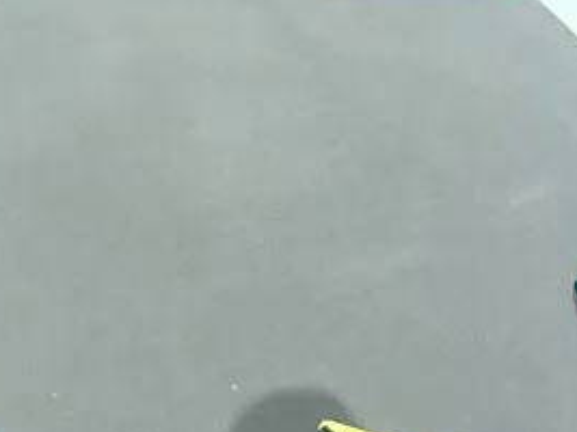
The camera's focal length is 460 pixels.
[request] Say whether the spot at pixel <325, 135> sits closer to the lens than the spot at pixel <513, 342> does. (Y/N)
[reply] N
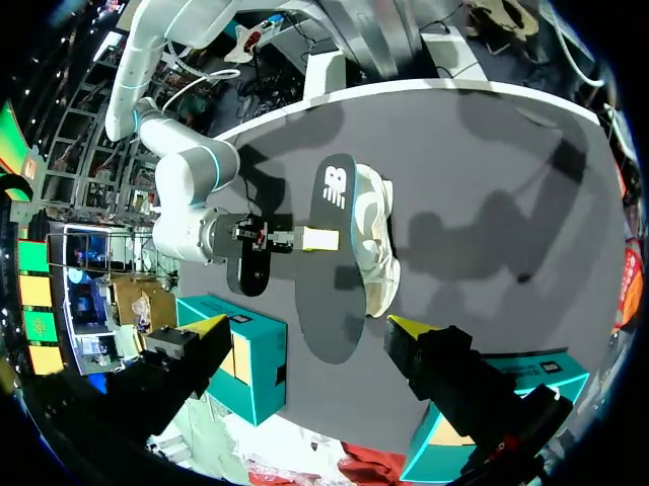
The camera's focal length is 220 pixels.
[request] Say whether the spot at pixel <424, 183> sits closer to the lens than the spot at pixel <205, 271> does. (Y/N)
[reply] Y
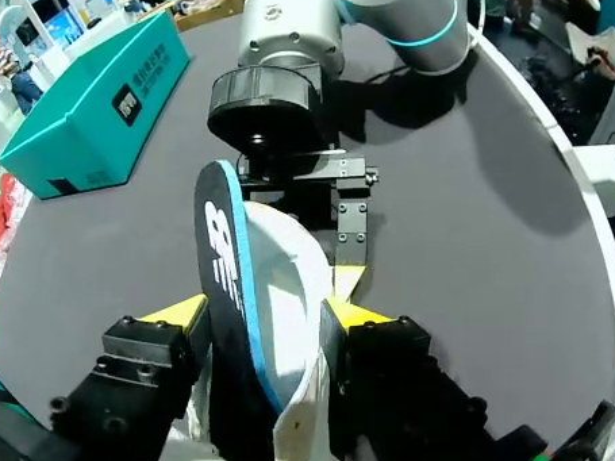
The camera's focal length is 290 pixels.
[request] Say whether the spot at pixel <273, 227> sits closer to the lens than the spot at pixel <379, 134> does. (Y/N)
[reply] Y
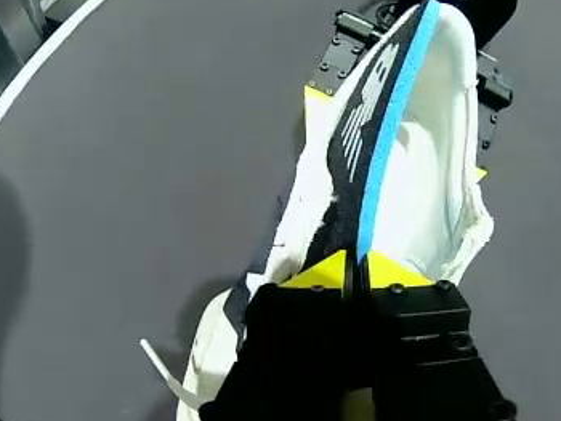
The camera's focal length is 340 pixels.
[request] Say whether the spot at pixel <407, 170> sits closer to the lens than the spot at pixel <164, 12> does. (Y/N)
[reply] Y
